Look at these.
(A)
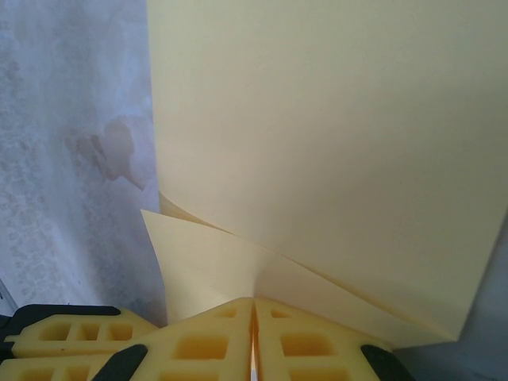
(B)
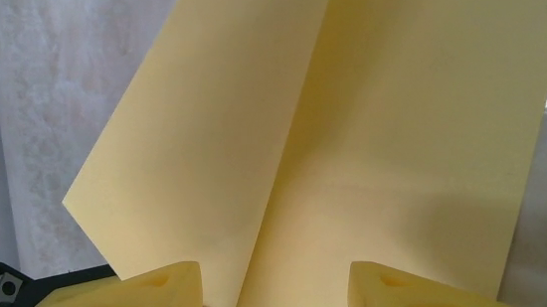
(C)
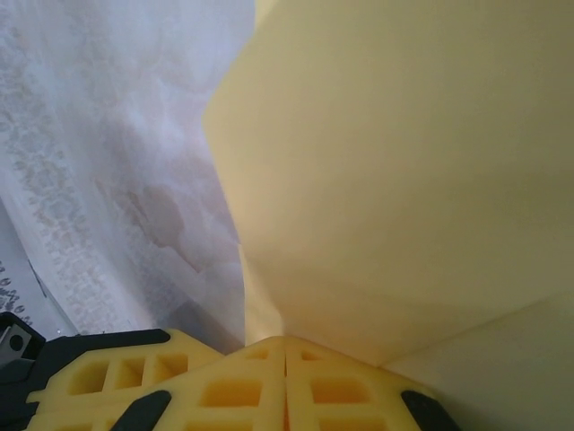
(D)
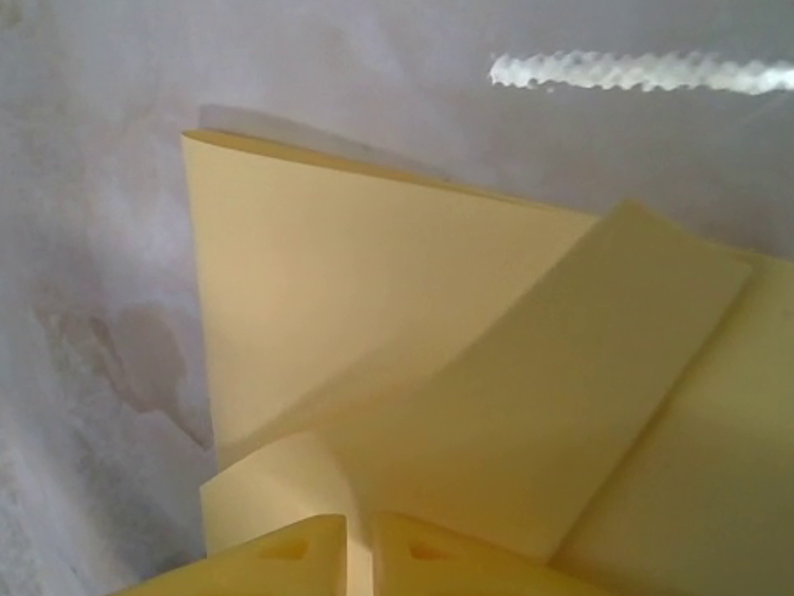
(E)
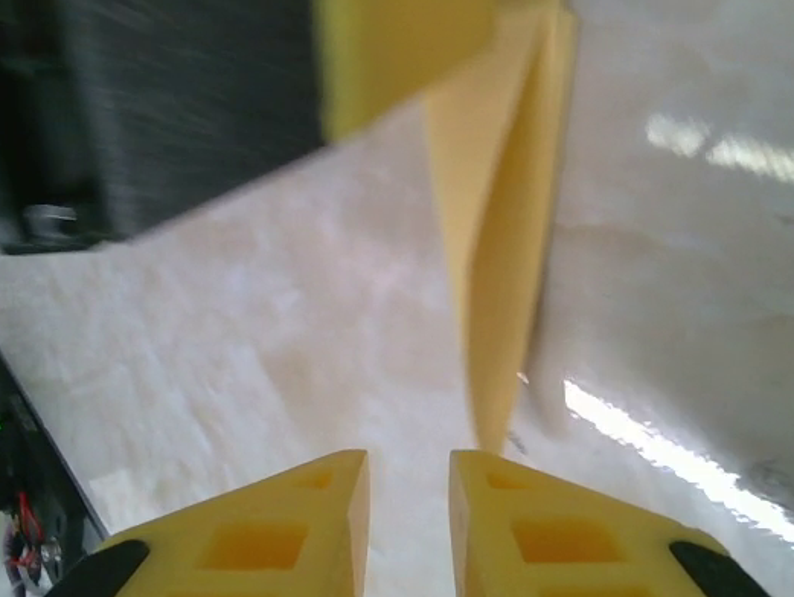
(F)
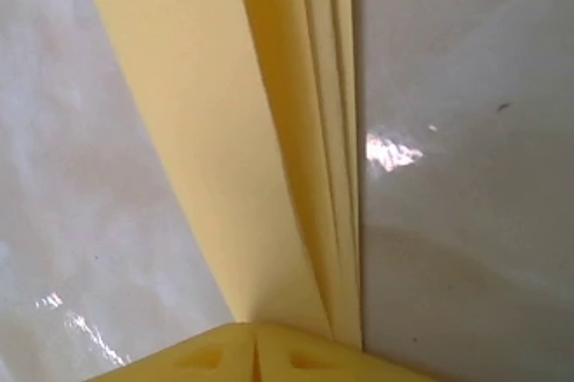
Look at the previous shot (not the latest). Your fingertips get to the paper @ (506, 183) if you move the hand 1 inch right, 1 inch up and 2 inches forward.
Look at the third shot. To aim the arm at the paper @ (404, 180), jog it 1 inch right and 2 inches up.
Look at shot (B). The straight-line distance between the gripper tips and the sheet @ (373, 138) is 2 inches.
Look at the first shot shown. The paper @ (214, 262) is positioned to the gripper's left.
